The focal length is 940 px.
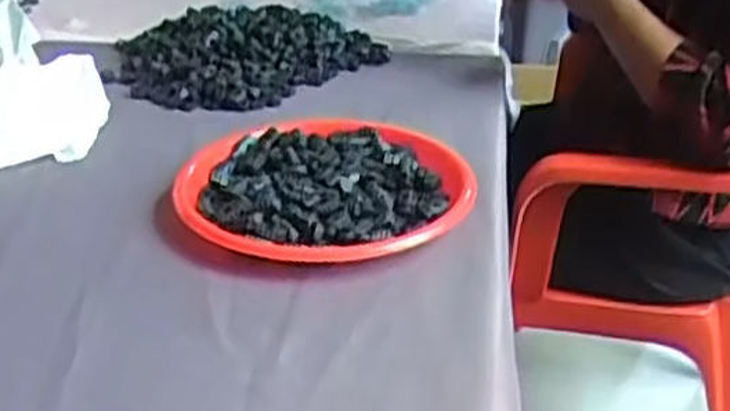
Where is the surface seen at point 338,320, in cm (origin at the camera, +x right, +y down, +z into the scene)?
(-1.7, 7.2, 58.9)

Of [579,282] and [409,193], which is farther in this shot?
[579,282]

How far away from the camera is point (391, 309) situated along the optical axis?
60.7 cm

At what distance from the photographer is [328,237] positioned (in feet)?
2.224

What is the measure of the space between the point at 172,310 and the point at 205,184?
15.6 cm

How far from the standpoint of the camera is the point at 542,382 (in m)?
1.487

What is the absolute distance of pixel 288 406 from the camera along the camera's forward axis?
53.5cm

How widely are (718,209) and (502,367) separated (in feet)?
1.436

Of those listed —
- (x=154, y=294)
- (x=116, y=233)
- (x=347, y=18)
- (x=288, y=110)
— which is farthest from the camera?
(x=347, y=18)

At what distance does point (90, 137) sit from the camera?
2.719ft

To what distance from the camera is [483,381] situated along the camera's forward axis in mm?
555

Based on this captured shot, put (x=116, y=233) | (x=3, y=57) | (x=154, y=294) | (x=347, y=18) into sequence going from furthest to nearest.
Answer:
(x=347, y=18) > (x=3, y=57) > (x=116, y=233) > (x=154, y=294)

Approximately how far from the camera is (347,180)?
0.738 meters

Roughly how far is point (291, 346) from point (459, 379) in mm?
105

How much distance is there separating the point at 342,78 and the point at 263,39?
9.7cm

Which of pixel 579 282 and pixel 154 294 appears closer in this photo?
pixel 154 294

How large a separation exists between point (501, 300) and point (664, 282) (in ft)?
1.223

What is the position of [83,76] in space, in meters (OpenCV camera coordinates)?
(-0.265, -0.121, 0.874)

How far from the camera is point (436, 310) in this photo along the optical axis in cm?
62.2

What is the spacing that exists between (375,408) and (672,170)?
0.413 meters

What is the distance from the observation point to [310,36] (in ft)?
3.430

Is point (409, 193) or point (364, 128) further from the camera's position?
point (364, 128)

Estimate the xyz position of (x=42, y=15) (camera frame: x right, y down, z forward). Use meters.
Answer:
(-0.428, -0.251, 1.225)
